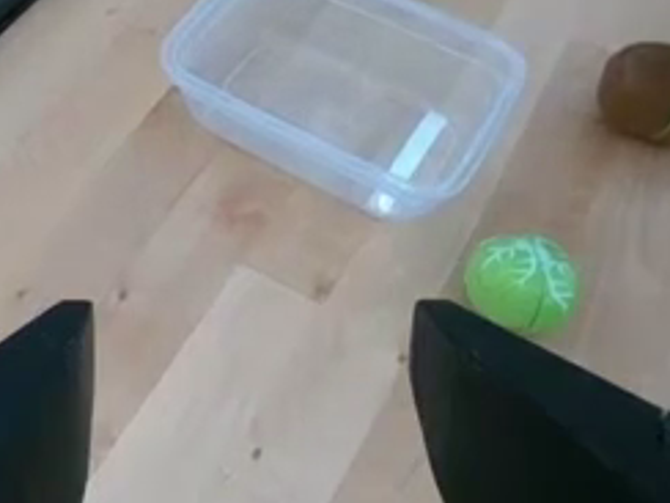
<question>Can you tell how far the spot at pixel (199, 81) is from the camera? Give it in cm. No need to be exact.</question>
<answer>44 cm</answer>
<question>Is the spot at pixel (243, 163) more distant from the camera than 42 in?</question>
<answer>no</answer>
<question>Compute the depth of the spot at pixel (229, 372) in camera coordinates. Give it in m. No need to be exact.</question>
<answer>0.42 m</answer>
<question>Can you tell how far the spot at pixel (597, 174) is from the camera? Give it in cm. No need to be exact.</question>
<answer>51 cm</answer>
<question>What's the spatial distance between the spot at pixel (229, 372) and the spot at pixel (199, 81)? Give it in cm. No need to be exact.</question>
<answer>15 cm</answer>
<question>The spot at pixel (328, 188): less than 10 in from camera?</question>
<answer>no</answer>
